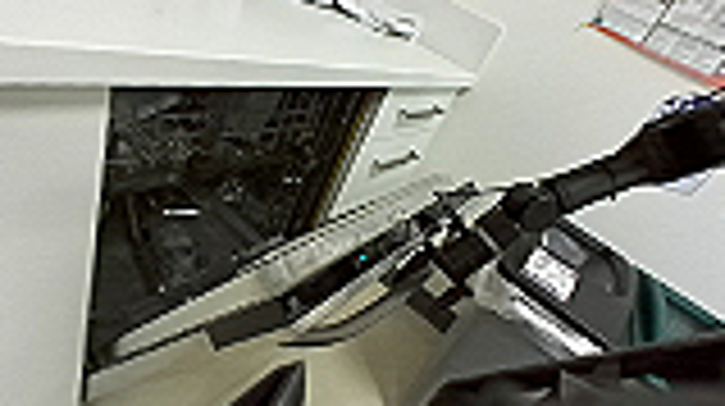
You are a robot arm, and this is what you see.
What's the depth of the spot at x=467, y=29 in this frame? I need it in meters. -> 1.29
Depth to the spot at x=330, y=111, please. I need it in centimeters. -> 94
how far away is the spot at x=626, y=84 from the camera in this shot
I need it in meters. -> 1.14
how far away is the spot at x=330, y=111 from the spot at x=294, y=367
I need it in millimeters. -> 866
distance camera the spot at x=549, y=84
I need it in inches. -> 49
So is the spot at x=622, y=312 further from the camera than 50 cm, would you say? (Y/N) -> Y
